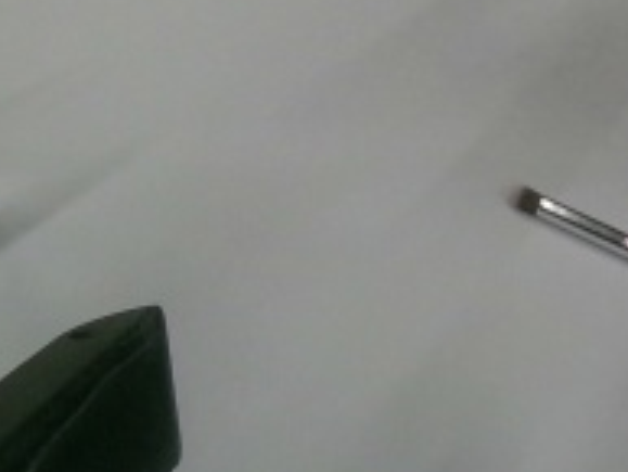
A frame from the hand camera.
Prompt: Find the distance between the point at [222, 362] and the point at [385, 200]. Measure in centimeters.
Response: Roughly 8.3 centimeters in a straight line.

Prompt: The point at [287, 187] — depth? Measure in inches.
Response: 10.1 inches from the camera.

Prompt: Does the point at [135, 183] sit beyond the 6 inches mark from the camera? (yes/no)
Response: yes

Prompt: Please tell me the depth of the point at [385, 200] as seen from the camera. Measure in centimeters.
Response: Maybe 25.1 centimeters.

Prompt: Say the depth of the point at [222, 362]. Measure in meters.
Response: Approximately 0.210 meters.

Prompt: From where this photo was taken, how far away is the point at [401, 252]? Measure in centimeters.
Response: The depth is 23.5 centimeters.

